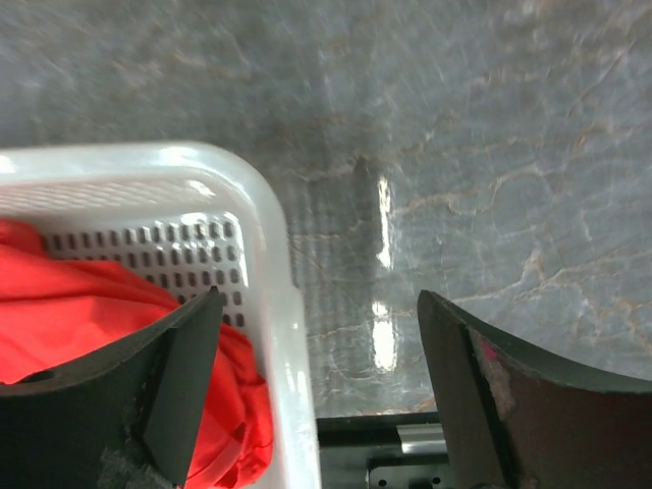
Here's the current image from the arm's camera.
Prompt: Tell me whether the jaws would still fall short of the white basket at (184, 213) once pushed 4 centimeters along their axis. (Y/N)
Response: Y.

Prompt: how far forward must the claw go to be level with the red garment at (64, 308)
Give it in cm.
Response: 3.0 centimeters.

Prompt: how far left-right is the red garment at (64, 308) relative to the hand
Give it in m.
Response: 0.135 meters to the left.

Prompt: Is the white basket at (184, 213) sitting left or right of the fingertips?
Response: Left.

